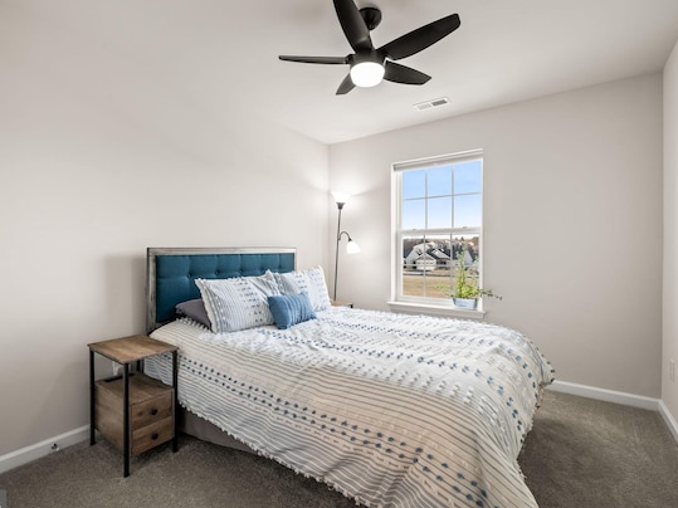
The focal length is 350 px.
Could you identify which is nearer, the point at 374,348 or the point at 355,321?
the point at 374,348

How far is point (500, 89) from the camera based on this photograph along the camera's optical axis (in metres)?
3.08

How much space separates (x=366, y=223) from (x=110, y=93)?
2838 mm

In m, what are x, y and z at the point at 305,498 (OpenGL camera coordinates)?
(-0.18, -1.23, -1.77)

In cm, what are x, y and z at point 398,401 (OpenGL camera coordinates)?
(24, -61, -147)

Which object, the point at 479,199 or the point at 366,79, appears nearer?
the point at 366,79

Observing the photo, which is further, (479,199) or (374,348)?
(479,199)

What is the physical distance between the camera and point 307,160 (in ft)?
13.9

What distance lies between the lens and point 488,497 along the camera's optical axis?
117 cm

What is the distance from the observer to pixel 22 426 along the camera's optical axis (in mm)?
1983

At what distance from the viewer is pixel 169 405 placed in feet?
6.93

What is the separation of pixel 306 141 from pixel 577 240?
9.74ft

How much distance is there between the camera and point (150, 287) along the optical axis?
98.8 inches

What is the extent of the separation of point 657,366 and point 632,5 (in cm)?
257

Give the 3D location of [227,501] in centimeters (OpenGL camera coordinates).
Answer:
(-56, -123, -174)

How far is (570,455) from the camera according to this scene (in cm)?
224

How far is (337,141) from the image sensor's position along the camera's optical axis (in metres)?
4.45

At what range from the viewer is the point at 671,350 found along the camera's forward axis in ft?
8.67

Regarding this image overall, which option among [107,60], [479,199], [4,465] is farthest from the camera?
[479,199]

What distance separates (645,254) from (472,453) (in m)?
2.66

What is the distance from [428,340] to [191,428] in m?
1.64

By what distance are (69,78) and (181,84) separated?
0.80m

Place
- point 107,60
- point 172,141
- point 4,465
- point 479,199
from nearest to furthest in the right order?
point 4,465 → point 107,60 → point 172,141 → point 479,199
